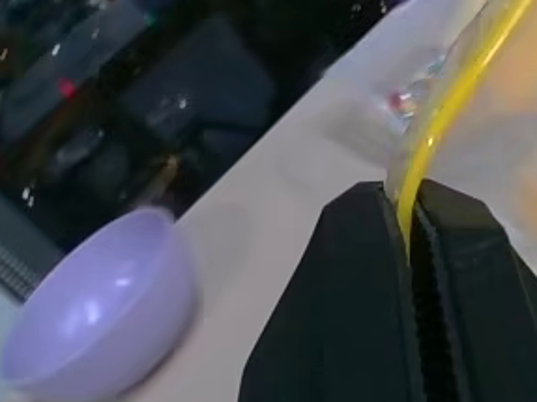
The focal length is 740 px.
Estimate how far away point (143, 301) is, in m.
0.408
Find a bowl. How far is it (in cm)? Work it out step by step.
Location: (101, 352)
Opposite edges: (28, 393), (184, 237)
Apparent size = √((184 - 28)² + (393 - 237)²) = 221 px
Actual size ≈ 12.0 cm
Depth = focal length × actual size / apparent size = 740 × 12.0 / 221 = 40.2 cm
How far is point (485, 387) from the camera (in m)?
0.062
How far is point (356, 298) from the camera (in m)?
0.070
